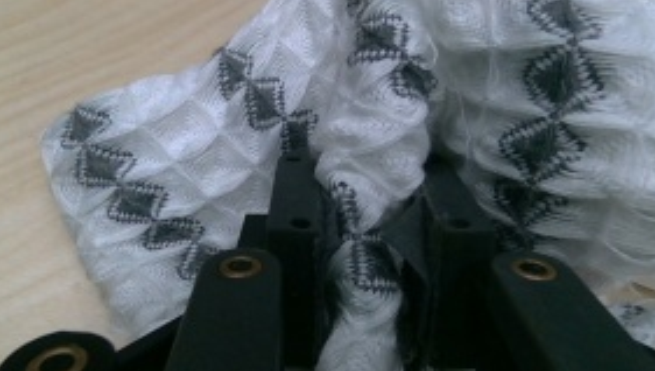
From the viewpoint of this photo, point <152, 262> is 9 cm away.
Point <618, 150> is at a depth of 8 cm.
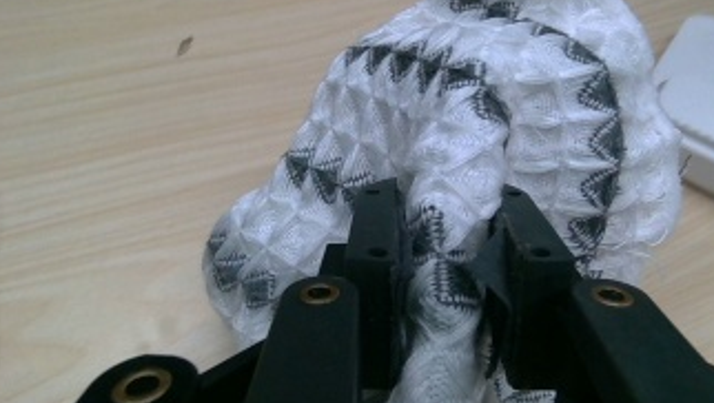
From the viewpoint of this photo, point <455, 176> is 9 cm away.
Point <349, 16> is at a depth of 26 cm.
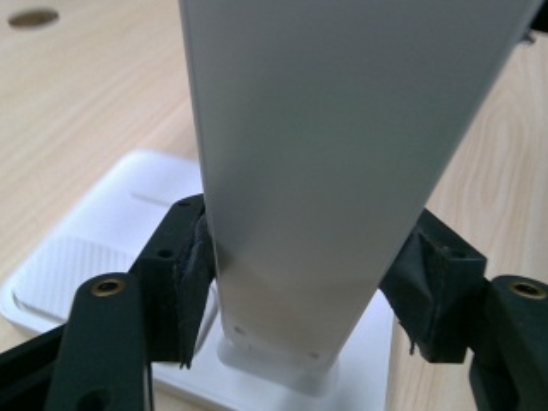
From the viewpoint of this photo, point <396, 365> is 17 cm away.
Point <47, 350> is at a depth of 6 cm.
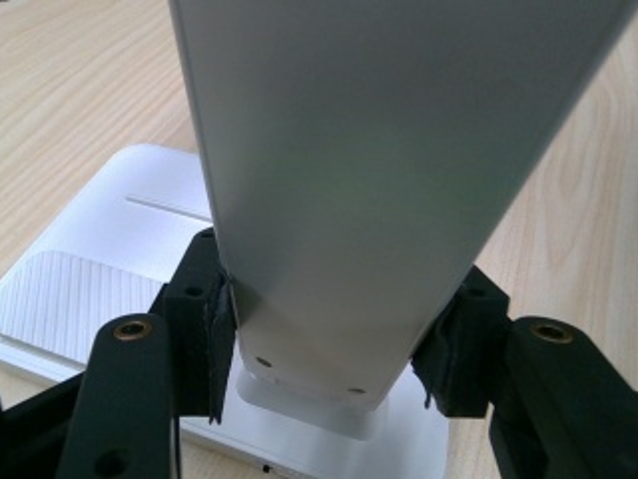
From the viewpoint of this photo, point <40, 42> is 29 cm away.
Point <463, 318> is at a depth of 8 cm.
